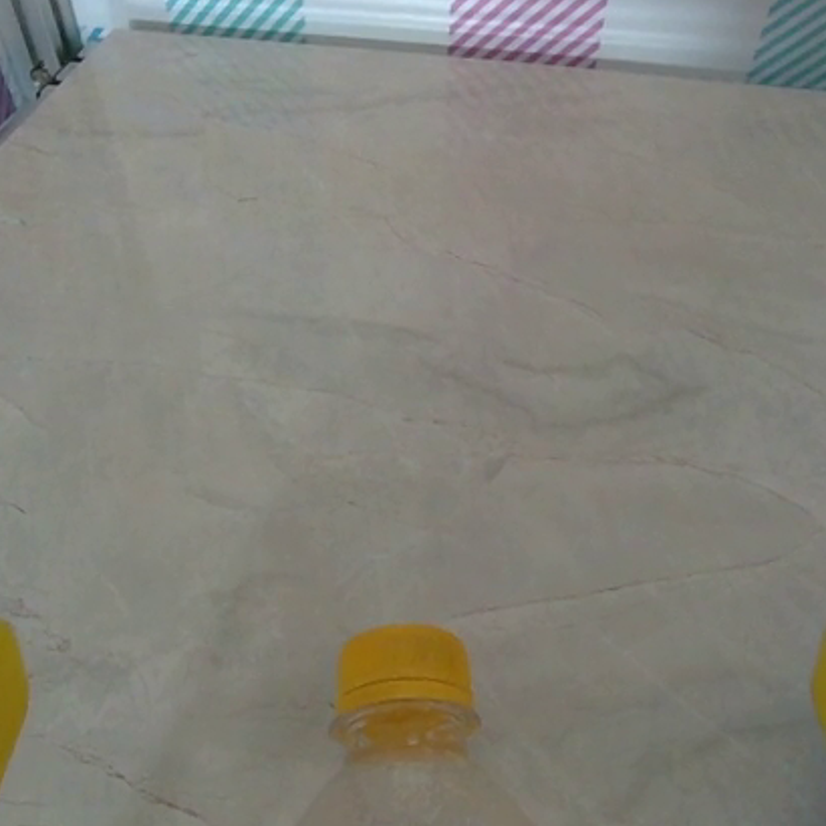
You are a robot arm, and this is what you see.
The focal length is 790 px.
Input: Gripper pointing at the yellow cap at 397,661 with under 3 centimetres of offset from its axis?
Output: Nope.
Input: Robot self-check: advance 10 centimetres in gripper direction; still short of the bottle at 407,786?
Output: Nope.
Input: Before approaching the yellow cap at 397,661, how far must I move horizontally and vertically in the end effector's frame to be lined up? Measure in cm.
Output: Left 0.4 centimetres, down 5.8 centimetres.
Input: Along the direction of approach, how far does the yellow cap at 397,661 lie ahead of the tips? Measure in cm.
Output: 5.4 centimetres.
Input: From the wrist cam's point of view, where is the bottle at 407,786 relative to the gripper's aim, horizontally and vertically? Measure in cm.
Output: Left 0.2 centimetres, down 10.3 centimetres.
